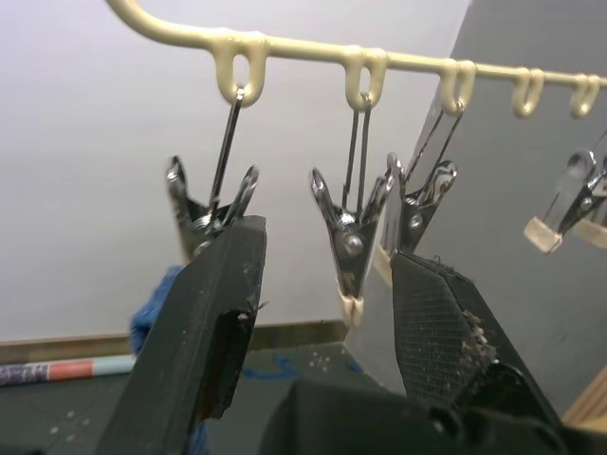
From the camera, how far is the spot at pixel (470, 355), in cm?
Approx. 6.5 centimeters.

Which one is more distant from the lens: the spot at pixel (446, 348) or the spot at pixel (394, 260)?
The spot at pixel (394, 260).

Estimate depth: the spot at pixel (250, 218). (in cm)
Approx. 9.8 centimeters.

depth from camera for the spot at pixel (174, 359)
(in cm)
Approx. 5.7 centimeters.

Range to the spot at pixel (246, 245), in cm?
Approx. 8.2 centimeters.

How far into the scene is the spot at pixel (186, 280), counting from the camera, in cm?
Approx. 7.2 centimeters.

